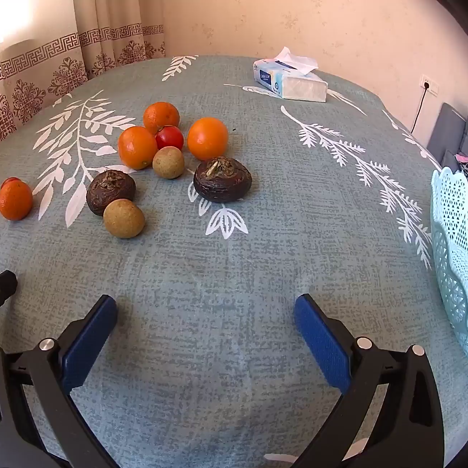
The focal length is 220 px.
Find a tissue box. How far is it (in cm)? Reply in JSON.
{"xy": [274, 75], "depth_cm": 27.0}
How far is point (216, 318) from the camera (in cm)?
10.6
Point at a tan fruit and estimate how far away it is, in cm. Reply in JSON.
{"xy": [125, 221], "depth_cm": 12.8}
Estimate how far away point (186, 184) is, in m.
0.170
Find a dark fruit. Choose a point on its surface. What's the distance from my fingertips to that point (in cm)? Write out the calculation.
Where the fingertips would meet: at (205, 297), depth ~ 12.9 cm
Dark fruit: at (220, 179), depth ~ 14.4 cm
Ahead = object depth - fingertip depth = 14.4 - 12.9 = 1.5 cm
Right of the fingertips ~ 1.0 cm
Down from the fingertips ~ -7.4 cm
Straight-line distance = sqrt(ahead**2 + right**2 + down**2) = sqrt(1.5**2 + 1.0**2 + (-7.4)**2) = 7.6 cm
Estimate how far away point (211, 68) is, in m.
0.376
